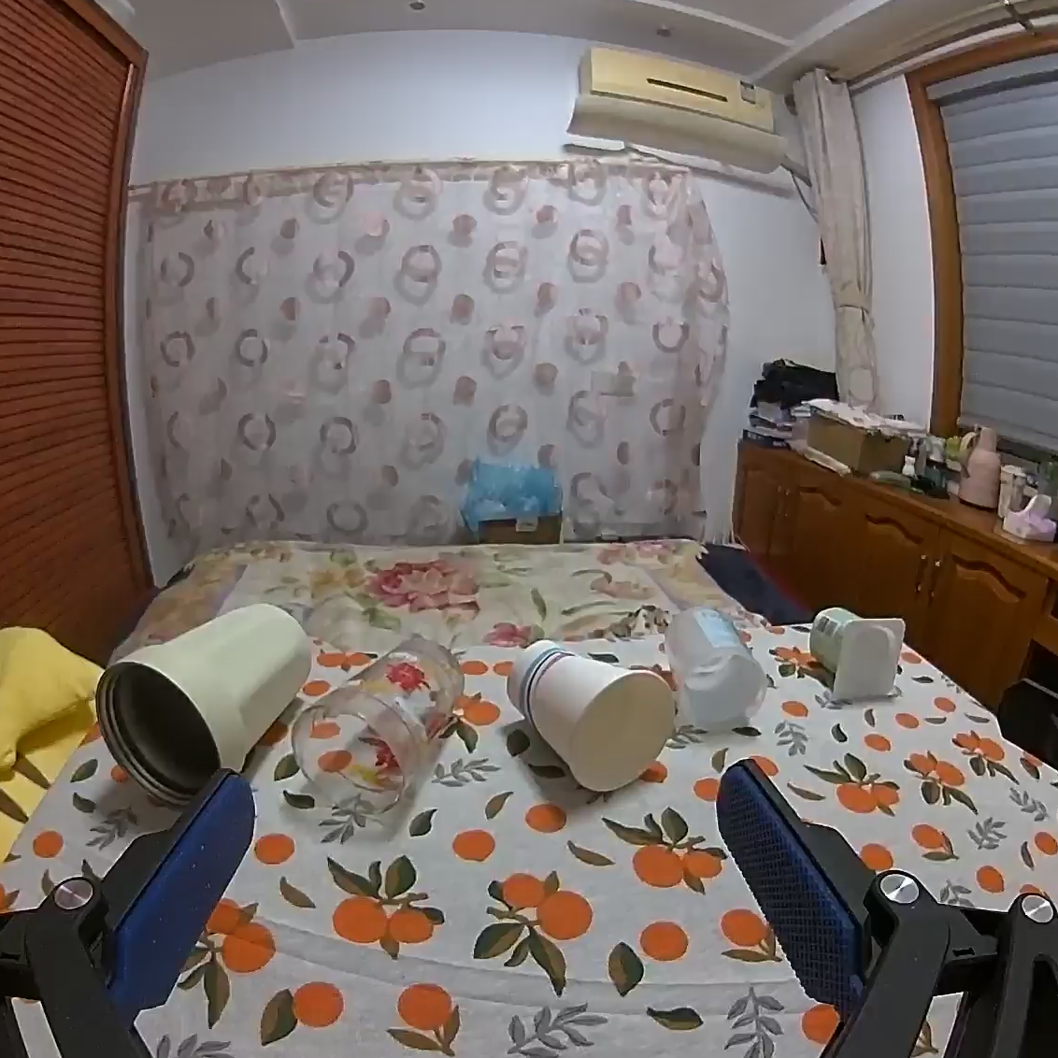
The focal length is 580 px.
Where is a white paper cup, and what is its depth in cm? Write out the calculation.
Location: (606, 716)
Edges: (546, 741), (633, 670)
Size in the image = √((633 − 546)² + (741 − 670)²) = 112 px
Real size ≈ 5.9 cm
Depth = focal length × real size ÷ size in the image = 580 × 5.9 ÷ 112 = 30.6 cm
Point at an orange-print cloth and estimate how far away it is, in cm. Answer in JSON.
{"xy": [533, 978], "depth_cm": 19.6}
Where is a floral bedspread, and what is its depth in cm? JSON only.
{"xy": [356, 598], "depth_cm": 124.5}
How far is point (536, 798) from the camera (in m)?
0.30
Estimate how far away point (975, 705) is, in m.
0.34
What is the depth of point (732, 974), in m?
0.19
